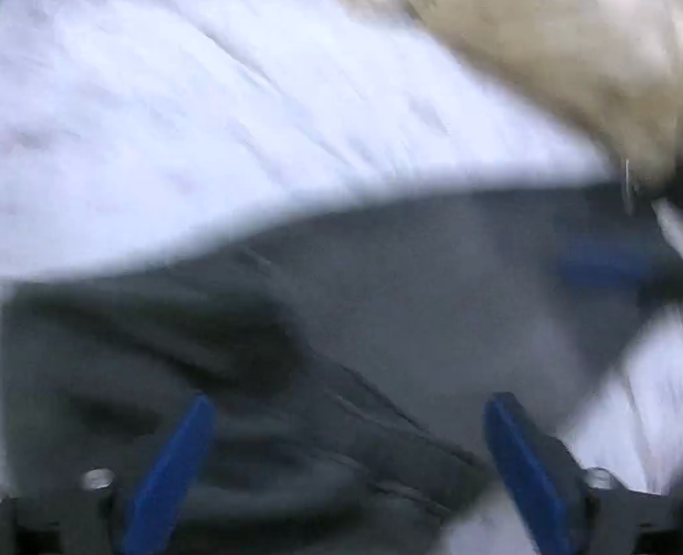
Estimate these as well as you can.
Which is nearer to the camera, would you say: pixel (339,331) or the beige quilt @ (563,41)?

Pixel (339,331) sits closer.

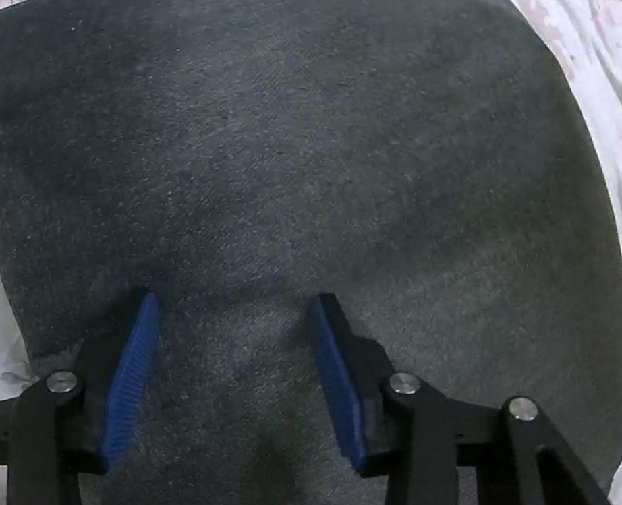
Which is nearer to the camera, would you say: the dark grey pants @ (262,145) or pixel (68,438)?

Pixel (68,438) sits closer.

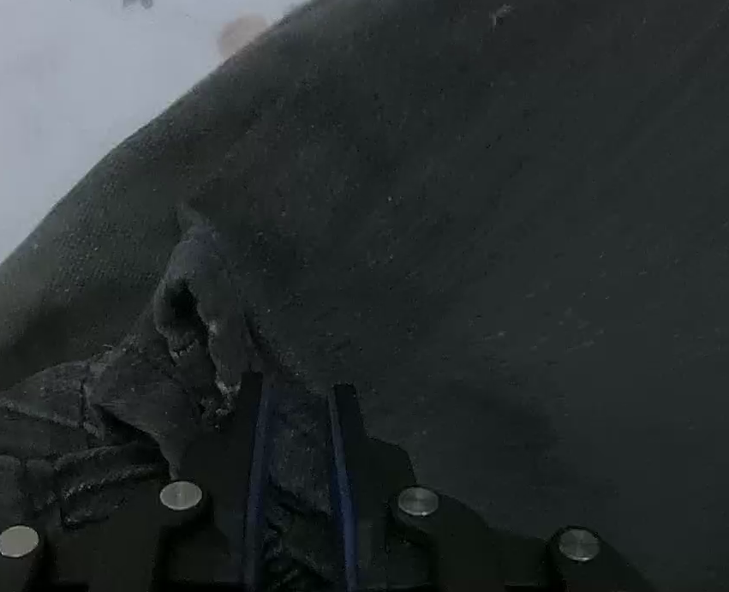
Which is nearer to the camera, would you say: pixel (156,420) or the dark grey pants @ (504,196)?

Pixel (156,420) sits closer.

